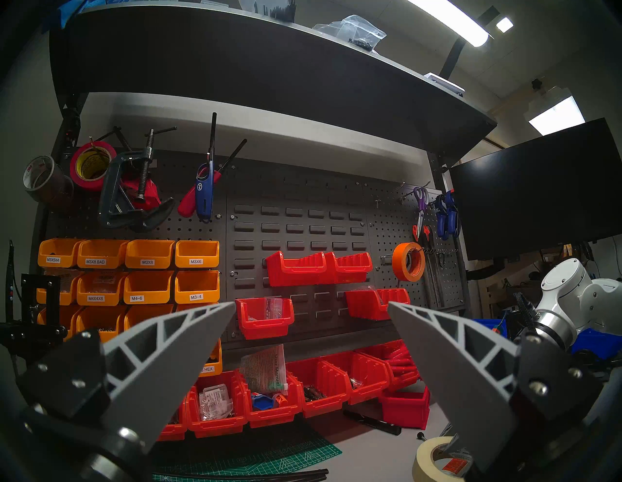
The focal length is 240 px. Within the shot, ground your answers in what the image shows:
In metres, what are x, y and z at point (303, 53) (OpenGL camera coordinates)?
(-0.016, 0.469, -0.533)

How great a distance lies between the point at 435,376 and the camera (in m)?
0.078

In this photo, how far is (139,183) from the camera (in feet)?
1.384

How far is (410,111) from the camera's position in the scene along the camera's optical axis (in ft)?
2.478

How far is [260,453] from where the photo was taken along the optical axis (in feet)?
1.367

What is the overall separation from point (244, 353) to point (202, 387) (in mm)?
126

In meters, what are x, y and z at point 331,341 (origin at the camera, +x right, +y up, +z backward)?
(0.061, -0.288, -0.670)

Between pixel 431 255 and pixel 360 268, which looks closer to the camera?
pixel 360 268

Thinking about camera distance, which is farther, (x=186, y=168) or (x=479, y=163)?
(x=479, y=163)

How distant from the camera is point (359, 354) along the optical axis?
0.607 meters

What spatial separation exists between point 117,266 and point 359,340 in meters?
0.657

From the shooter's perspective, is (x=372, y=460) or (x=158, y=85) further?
(x=158, y=85)

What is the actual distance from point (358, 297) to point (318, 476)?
1.334ft

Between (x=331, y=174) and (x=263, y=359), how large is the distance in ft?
1.947

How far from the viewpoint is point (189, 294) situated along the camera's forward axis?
479 millimetres

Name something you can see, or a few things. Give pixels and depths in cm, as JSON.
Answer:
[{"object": "orange tape roll", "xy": [402, 266], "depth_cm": 67.1}]

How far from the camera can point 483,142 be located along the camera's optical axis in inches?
52.08

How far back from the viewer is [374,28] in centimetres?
49.1
